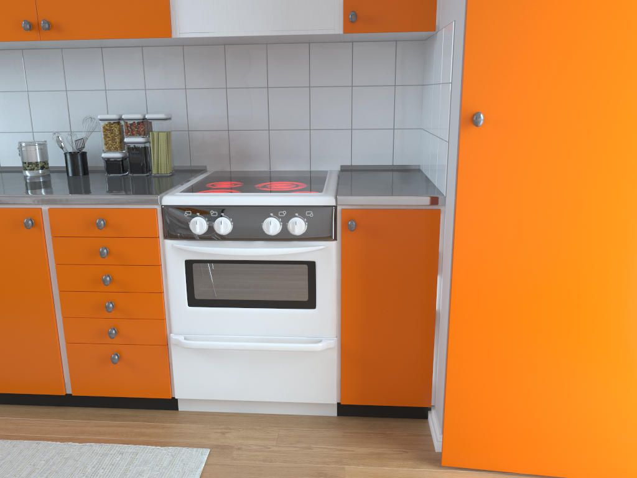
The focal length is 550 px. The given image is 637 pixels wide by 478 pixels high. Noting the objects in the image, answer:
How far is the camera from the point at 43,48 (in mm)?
2498

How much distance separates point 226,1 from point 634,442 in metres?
2.01

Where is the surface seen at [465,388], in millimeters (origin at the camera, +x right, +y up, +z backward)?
(512, -488, -1726)

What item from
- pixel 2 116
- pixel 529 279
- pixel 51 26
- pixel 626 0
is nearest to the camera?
pixel 626 0

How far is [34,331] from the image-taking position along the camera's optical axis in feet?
6.88

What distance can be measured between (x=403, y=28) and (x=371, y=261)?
0.86 meters

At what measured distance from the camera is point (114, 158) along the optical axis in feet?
7.79

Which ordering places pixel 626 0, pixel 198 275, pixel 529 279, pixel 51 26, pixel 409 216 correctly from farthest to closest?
1. pixel 51 26
2. pixel 198 275
3. pixel 409 216
4. pixel 529 279
5. pixel 626 0

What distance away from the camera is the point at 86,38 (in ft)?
6.94

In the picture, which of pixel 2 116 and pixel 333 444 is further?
pixel 2 116

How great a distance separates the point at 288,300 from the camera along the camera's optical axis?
1.98 meters

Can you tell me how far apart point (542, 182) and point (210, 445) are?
1.40 meters

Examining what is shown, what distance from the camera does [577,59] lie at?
1446 millimetres

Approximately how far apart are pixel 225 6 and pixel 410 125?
3.07ft

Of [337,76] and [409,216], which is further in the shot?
[337,76]

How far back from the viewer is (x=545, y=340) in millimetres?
1644

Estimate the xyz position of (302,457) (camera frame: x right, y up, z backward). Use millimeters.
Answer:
(3, -764, -1880)

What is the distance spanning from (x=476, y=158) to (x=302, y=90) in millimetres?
1104

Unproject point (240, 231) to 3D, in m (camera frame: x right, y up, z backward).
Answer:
(-0.21, 0.00, -1.91)

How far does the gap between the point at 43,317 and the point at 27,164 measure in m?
0.74

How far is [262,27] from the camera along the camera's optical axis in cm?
206

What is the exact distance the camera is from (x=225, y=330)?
2030 mm
